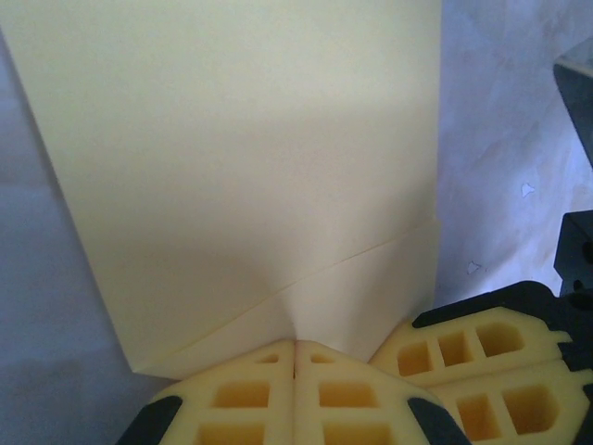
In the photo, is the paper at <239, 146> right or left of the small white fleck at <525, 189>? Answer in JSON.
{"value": "left"}

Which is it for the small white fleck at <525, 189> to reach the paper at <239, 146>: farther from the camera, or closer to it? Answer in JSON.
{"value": "closer"}

